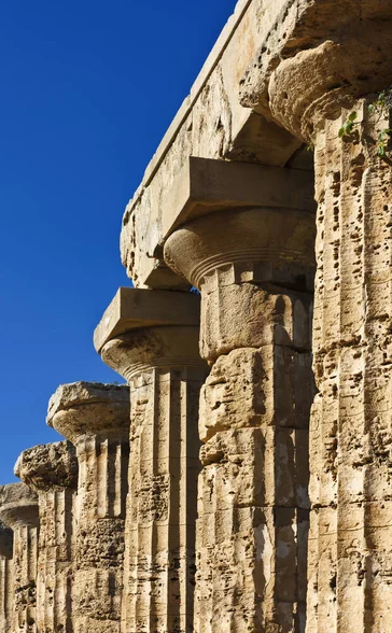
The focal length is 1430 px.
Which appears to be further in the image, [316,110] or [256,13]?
[256,13]

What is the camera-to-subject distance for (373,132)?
9.78 m

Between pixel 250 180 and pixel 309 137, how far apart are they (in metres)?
2.15

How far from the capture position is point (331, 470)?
9514mm

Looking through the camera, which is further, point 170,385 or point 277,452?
point 170,385

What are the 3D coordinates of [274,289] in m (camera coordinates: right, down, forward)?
(0.73, -0.26, 13.34)

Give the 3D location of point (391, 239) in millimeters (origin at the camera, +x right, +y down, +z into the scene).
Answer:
(1288, -507, 9392)

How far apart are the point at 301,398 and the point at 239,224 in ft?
5.57

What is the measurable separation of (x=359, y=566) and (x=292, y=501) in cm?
382

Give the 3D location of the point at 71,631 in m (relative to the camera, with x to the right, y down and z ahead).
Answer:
(-1.95, 4.93, 22.30)

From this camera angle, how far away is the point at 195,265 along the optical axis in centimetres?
1373

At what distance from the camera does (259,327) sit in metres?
13.2

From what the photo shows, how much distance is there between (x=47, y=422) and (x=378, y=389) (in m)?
12.7

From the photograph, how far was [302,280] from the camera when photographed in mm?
13470

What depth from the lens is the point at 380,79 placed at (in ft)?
32.9

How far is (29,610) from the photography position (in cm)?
2477

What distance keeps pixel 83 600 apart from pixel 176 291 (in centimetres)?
572

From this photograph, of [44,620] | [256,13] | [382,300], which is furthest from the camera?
[44,620]

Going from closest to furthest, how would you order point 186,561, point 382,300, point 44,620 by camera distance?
point 382,300
point 186,561
point 44,620

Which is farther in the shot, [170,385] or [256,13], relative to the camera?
[170,385]

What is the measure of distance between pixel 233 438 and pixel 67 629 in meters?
10.4

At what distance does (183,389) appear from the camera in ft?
53.9

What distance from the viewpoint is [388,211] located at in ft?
31.1
